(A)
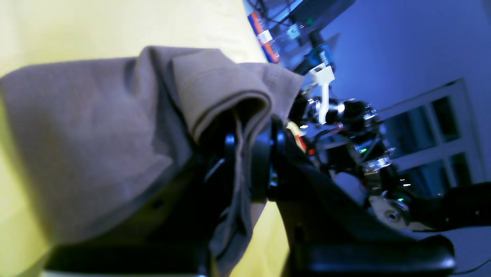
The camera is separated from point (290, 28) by 95 centimeters.
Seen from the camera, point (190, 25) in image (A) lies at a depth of 27 centimeters.
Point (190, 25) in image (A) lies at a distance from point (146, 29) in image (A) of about 10 centimeters.
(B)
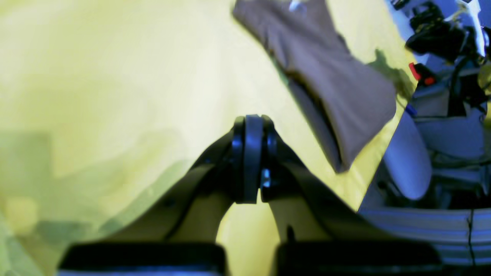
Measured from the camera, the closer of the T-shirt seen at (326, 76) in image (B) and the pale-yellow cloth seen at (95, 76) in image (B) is the pale-yellow cloth.
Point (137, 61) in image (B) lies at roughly 18 centimeters from the camera.
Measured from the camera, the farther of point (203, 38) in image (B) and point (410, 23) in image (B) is point (410, 23) in image (B).
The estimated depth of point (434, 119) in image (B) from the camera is 124 centimeters.
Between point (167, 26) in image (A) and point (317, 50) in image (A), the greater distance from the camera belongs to point (317, 50) in image (A).
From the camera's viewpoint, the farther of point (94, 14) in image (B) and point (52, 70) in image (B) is point (94, 14) in image (B).
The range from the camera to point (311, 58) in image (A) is 83 centimeters.
